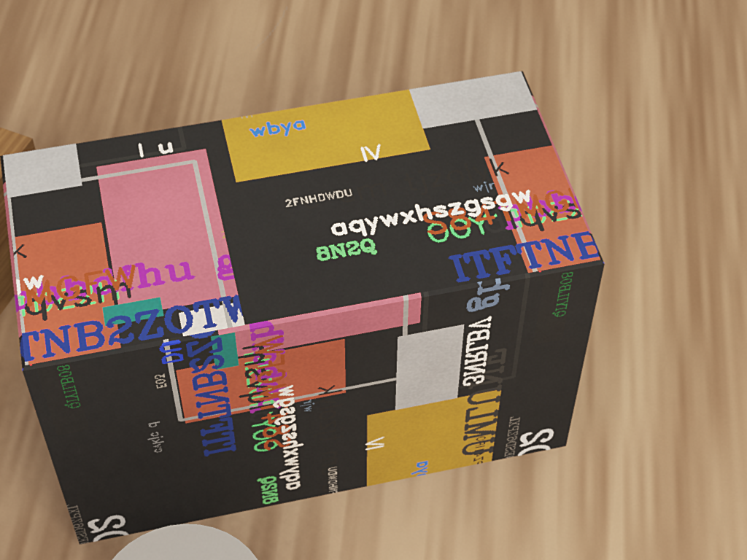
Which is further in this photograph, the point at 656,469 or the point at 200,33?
the point at 200,33

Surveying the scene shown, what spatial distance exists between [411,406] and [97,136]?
161mm

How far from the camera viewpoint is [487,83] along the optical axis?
362 millimetres

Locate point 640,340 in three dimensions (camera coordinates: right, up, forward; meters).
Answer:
(0.076, -0.017, 0.412)

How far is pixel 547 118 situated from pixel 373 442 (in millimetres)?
148

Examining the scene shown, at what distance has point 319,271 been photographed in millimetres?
325

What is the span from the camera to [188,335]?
12.36 inches

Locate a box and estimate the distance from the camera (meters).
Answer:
(298,301), 0.320 meters

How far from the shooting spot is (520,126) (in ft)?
1.157

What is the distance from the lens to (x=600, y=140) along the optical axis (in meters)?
0.460

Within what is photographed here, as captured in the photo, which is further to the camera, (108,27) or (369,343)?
(108,27)

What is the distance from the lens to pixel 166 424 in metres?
0.337

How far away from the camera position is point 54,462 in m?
0.339

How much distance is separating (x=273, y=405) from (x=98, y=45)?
0.193 metres

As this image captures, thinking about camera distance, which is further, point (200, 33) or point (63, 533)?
point (200, 33)

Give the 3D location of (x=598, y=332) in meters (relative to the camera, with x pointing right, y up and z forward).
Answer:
(0.064, -0.015, 0.414)

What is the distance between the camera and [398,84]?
0.475 m

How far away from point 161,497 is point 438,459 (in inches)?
2.85
